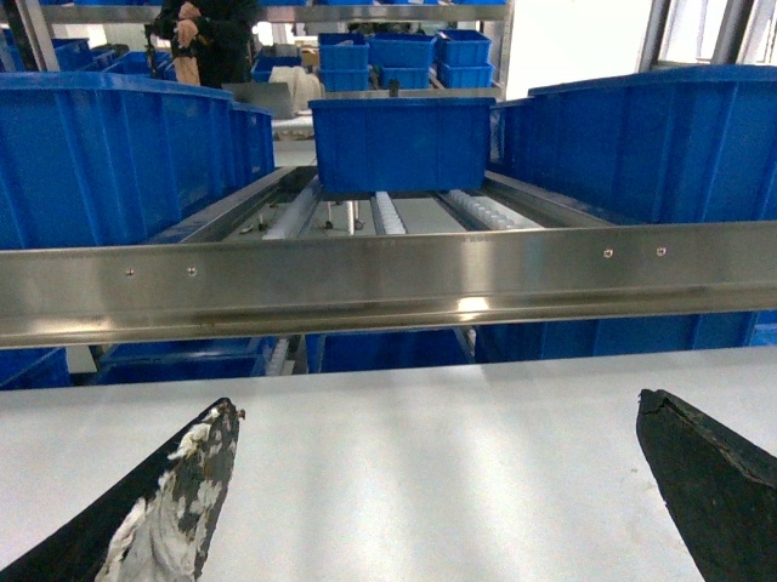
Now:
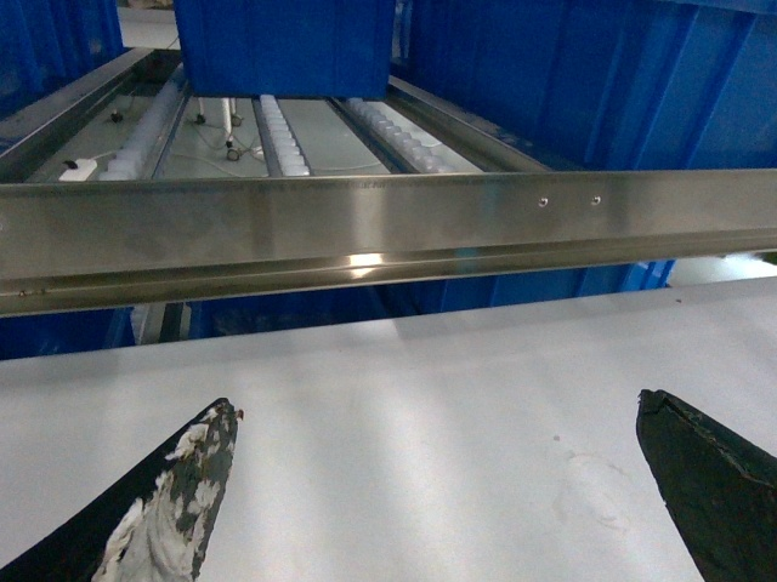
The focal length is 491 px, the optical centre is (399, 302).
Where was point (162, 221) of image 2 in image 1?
[297, 269]
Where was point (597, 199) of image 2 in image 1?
[662, 250]
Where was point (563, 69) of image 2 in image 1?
[629, 147]
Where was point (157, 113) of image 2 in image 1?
[297, 207]
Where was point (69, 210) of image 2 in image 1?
[238, 261]
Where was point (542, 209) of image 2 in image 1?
[607, 259]
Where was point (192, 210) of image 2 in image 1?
[319, 261]
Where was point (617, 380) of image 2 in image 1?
hidden
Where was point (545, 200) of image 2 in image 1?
[610, 252]
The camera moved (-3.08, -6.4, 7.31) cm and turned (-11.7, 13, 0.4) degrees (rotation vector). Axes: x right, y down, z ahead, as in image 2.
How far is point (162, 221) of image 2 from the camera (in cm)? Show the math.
Same point in image 1: (297, 269)
Lens distortion: small
Without the rotation = (297, 269) rotated by (11.7, -13, -0.4) degrees = (165, 159)
Shift in y = 159 - 221 = -62 px
Pixels from centre = 159 - 302 = -143 px
Depth = (focal length · move down - pixels from centre · move ahead) / shift = (491 · (-6.4) - (-143) · 7.31) / (-62) = (-3142.4 - (-1045.33)) / (-62) = -2097.07 / (-62) = 33.8 cm
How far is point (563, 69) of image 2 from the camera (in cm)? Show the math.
Same point in image 1: (629, 147)
Lens distortion: small
Without the rotation = (629, 147) rotated by (11.7, -13, -0.4) degrees = (516, 44)
Shift in x = 516 - 563 = -47 px
Pixels from centre = 516 - 399 = 117 px
Depth = (focal length · move right - pixels from centre · move ahead) / shift = (491 · (-3.08) - 117 · 7.31) / (-47) = (-1512.28 - 855.27) / (-47) = -2367.55 / (-47) = 50.4 cm
